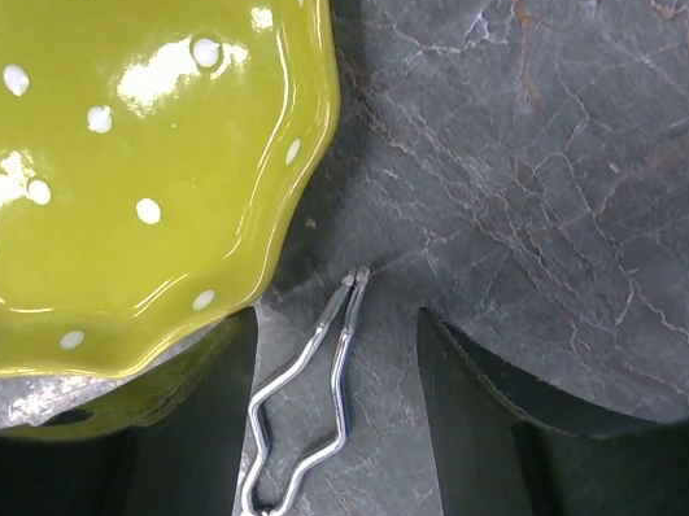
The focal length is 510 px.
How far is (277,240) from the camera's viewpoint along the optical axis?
0.133 meters

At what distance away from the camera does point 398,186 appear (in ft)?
0.464

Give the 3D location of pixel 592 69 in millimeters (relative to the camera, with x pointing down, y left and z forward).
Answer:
(-47, -61, 124)

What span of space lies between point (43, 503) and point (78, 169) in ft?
0.389

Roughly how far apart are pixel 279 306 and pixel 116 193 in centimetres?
5.9

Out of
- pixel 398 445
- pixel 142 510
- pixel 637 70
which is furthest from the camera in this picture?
pixel 398 445

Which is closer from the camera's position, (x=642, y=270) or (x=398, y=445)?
(x=642, y=270)

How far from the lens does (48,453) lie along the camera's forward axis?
0.145 feet

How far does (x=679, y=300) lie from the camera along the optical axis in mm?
140

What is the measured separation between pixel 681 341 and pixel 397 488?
10.1cm

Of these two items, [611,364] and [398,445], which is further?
[398,445]

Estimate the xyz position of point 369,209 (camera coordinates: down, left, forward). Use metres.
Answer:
(-0.014, -0.007, 0.145)

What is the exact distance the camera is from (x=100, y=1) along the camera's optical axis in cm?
12.9

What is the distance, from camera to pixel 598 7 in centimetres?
12.0

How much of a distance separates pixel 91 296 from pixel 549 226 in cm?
13.9

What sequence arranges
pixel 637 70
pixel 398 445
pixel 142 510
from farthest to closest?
1. pixel 398 445
2. pixel 637 70
3. pixel 142 510

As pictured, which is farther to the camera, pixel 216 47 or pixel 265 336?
pixel 265 336

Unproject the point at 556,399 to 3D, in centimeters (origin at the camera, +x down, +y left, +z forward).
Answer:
(2.3, -3.4, 8.1)

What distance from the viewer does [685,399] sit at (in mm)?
149

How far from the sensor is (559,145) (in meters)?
0.131

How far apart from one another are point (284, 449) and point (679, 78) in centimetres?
16.1

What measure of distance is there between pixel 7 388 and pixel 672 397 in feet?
0.749

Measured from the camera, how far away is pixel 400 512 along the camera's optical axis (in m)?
0.179
